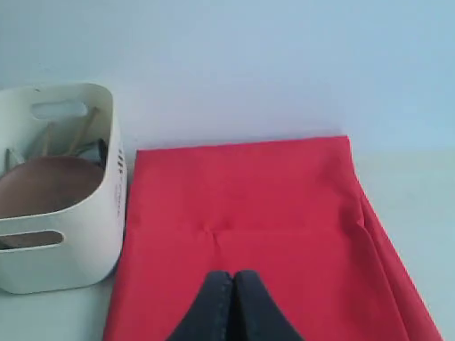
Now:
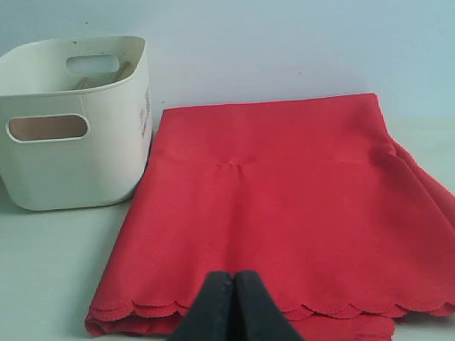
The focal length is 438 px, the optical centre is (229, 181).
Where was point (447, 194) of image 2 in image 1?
[405, 285]
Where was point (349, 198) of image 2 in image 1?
[317, 282]
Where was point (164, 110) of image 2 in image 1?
[137, 152]
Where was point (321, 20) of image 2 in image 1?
[298, 72]
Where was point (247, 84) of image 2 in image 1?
[222, 126]
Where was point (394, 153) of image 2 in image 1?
[361, 223]
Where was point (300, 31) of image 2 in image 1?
[276, 82]
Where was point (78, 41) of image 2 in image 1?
[43, 90]
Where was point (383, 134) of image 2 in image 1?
[353, 194]
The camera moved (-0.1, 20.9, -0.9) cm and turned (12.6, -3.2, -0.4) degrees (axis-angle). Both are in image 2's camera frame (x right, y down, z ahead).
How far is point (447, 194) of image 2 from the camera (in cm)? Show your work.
Match in image 1: (405, 285)
Lens distortion: small
Corrected for the turn = (405, 285) rotated by (-12.6, 3.2, 0.4) degrees = (449, 400)
Disparity in y = 400 - 194 = 206 px
Pixels from centre = 400 - 181 = 219 px
Depth = (focal length · move down - pixels from centre · move ahead) / disparity = (438 · 20.9 - 219 · (-0.9)) / 206 = (9154.2 - (-197.1)) / 206 = 9351.3 / 206 = 45.4 cm
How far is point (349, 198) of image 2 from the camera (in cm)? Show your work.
Match in image 1: (317, 282)
Lens distortion: small
Corrected for the turn = (317, 282) rotated by (-12.6, 3.2, 0.4) degrees = (350, 394)
Disparity in y = 394 - 198 = 196 px
Pixels from centre = 394 - 181 = 213 px
Depth = (focal length · move down - pixels from centre · move ahead) / disparity = (438 · 20.9 - 213 · (-0.9)) / 196 = (9154.2 - (-191.7)) / 196 = 9345.9 / 196 = 47.7 cm
